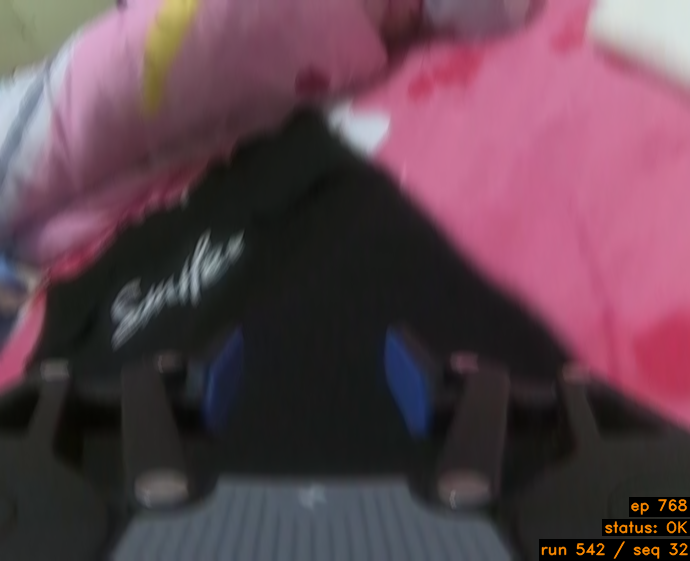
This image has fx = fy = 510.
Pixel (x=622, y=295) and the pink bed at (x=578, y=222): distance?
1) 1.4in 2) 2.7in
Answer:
2)
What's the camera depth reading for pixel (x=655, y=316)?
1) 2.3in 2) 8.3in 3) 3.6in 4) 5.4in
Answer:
2)
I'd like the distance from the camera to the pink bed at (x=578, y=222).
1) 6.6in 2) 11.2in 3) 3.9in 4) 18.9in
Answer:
2)
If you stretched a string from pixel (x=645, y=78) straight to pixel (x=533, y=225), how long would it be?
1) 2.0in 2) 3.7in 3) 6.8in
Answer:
3)
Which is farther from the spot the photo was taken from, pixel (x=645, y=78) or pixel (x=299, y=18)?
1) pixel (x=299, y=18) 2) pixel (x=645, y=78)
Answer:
1)
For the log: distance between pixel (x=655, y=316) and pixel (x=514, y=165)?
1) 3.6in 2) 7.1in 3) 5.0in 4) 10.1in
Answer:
2)
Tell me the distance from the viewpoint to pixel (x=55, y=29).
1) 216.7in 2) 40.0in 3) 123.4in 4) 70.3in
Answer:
4)
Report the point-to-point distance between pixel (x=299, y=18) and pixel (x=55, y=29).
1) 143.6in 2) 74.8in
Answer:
2)
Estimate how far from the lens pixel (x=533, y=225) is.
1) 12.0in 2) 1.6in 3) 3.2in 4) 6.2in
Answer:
1)
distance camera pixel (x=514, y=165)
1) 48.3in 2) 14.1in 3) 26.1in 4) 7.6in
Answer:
2)
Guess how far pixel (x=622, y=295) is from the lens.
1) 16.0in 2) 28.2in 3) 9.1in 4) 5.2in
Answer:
3)
